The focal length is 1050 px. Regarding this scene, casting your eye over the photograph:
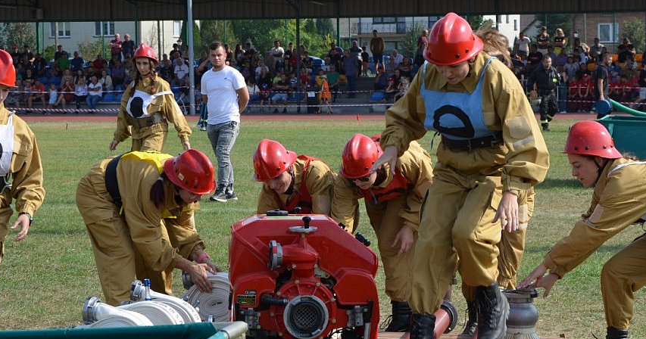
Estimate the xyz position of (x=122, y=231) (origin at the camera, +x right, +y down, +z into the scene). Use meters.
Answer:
(-1.31, 0.41, 6.91)

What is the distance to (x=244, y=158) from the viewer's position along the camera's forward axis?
19.3 m

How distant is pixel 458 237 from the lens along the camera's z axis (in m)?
5.54

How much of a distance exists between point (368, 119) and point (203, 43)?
45730 millimetres

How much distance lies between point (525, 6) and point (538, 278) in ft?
101

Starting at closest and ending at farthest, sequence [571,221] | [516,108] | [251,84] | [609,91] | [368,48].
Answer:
1. [516,108]
2. [571,221]
3. [609,91]
4. [251,84]
5. [368,48]

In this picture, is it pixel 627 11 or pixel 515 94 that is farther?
pixel 627 11

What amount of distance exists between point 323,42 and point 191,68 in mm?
47444

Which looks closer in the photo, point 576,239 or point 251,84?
point 576,239

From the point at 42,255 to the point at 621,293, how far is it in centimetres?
607

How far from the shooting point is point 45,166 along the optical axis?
18.7 metres

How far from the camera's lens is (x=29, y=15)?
40.4m

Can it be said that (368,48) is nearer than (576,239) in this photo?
No

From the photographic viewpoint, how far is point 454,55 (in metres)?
5.49

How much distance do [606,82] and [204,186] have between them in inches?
957

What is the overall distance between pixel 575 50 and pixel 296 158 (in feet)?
92.0

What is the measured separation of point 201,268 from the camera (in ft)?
21.4

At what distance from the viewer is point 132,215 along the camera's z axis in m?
6.63

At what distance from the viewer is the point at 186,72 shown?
1455 inches

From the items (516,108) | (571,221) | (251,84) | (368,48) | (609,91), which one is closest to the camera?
(516,108)

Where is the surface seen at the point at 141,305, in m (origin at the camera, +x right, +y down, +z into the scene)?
(-0.95, 0.71, 5.50)

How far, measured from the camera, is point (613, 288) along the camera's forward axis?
6.14 metres

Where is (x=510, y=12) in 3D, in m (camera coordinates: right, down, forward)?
(6.42, -5.40, 35.78)
